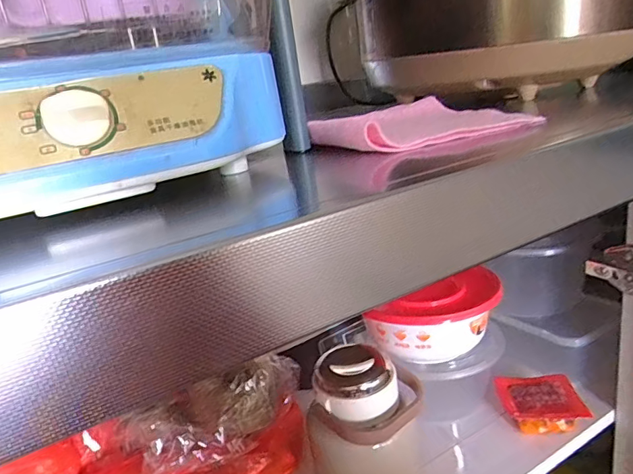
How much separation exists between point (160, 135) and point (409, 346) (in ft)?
1.159

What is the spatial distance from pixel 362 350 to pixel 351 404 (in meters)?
0.060

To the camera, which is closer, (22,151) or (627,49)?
(22,151)

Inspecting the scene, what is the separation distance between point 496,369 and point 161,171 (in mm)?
593

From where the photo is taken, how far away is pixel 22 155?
0.222m

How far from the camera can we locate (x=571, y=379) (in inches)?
23.04

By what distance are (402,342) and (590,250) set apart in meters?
0.288

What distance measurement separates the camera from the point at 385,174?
1.019 ft

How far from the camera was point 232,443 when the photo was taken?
470 millimetres

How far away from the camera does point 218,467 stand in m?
0.472

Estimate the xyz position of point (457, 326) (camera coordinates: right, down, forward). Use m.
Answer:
(0.146, 0.093, 0.495)

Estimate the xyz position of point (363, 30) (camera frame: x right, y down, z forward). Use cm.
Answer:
(6.2, -27.7, 63.8)

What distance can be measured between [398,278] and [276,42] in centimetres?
64.2

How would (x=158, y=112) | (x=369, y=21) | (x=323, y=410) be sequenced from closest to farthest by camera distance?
(x=158, y=112), (x=323, y=410), (x=369, y=21)

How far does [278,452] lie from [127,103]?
1.303ft

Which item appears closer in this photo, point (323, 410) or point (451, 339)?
point (323, 410)

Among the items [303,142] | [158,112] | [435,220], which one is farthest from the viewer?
[435,220]

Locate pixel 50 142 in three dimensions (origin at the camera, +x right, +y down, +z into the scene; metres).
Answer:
(-0.127, -0.045, 0.227)

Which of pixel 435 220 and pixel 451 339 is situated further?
pixel 435 220

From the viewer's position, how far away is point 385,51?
63.9cm

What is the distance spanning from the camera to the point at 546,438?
1.683 ft

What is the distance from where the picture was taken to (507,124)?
32.4 cm

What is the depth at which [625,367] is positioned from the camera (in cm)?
52.7
